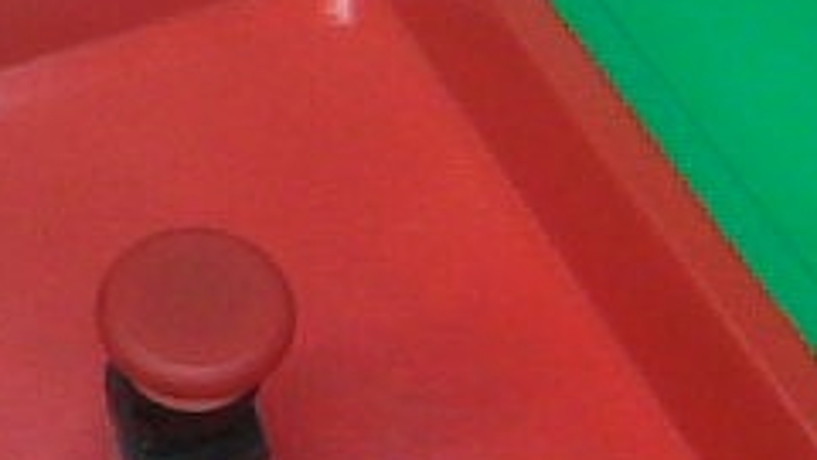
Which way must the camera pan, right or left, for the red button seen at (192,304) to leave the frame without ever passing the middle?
right
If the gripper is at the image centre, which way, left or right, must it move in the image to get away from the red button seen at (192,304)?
right
